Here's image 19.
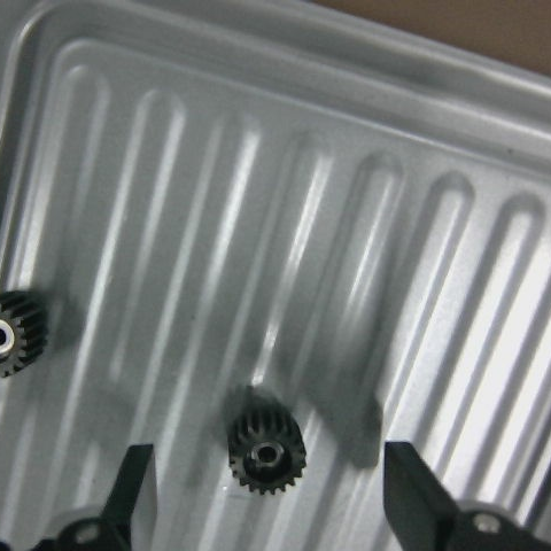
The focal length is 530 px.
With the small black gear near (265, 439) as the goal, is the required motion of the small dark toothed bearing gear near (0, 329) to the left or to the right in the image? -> Right
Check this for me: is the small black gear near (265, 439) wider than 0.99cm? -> Yes
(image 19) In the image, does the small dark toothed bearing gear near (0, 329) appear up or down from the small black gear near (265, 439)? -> Up
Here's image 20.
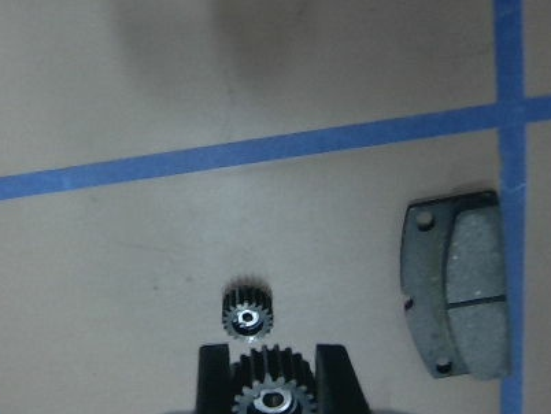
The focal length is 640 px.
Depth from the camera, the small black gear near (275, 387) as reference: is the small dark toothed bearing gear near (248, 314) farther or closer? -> Farther
